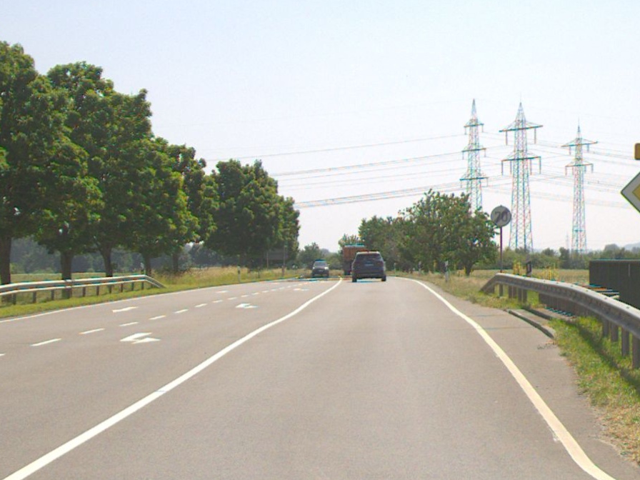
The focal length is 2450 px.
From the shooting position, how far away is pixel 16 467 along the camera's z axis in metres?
17.3

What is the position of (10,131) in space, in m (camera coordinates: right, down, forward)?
(-8.64, -3.02, 68.61)

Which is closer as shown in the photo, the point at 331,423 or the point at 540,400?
the point at 331,423

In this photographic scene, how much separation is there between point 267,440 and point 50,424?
2.45 m

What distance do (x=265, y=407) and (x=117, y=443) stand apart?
4251 mm

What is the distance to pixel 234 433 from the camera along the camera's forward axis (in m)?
20.7

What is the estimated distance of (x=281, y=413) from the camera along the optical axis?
22.6 meters

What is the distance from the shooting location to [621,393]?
24.0 metres

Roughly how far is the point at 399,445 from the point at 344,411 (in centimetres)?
361

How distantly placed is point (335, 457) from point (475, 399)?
6.38 metres

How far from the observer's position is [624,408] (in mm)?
23051

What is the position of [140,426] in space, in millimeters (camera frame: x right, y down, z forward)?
(-1572, 1615, 21413)

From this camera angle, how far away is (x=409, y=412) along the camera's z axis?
2317cm

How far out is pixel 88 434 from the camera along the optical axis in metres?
20.6

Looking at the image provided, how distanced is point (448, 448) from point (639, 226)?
16933 mm

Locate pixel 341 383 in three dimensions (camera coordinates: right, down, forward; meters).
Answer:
(0.25, 1.61, 27.45)

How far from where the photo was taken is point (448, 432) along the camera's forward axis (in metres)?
20.7

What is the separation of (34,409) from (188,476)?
22.5 ft

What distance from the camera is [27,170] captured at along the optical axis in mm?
70292
